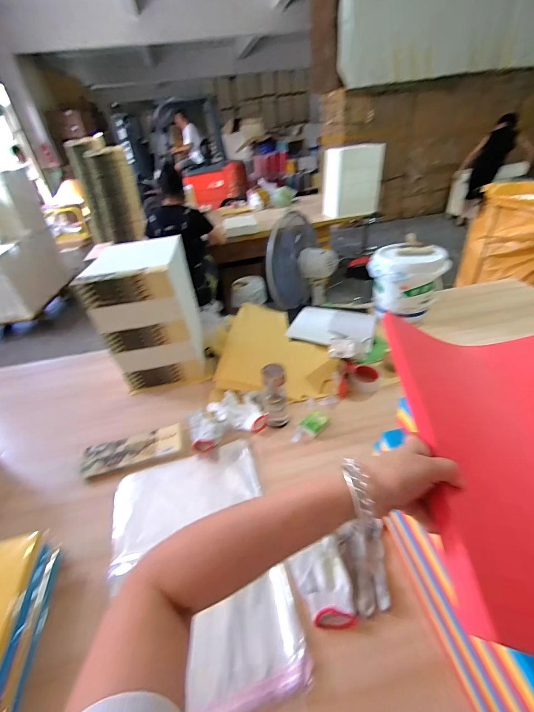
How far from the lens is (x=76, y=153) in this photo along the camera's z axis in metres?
2.203

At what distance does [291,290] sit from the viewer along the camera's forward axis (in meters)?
1.428

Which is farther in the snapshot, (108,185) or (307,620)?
(108,185)

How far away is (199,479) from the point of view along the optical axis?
0.806 meters

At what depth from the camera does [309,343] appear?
1181mm

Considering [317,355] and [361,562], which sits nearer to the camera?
[361,562]

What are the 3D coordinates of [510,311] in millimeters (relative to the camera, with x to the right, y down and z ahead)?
(975, -177, 1258)

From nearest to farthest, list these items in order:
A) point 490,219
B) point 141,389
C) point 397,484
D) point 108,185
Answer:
point 397,484
point 141,389
point 490,219
point 108,185

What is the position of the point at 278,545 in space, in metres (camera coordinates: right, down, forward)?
(0.010, 0.169, 0.280)

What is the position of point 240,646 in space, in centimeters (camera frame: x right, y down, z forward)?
(-4.6, 49.4, 53.3)

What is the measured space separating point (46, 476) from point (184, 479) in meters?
0.481

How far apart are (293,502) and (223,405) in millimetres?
700

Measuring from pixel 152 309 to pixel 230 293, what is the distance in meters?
1.720

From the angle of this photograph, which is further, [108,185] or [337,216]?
[337,216]

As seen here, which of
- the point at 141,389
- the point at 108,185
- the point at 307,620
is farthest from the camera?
the point at 108,185

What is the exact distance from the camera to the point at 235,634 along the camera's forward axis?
1.778 ft

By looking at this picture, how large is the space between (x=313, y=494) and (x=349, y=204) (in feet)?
8.671

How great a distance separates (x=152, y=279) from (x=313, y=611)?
0.849 m

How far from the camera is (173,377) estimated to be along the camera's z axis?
1.106 meters

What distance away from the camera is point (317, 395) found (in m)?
0.994

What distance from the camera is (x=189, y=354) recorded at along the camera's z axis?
1.079 meters

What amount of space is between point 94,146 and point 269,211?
129.8 centimetres

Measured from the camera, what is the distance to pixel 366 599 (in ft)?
1.826
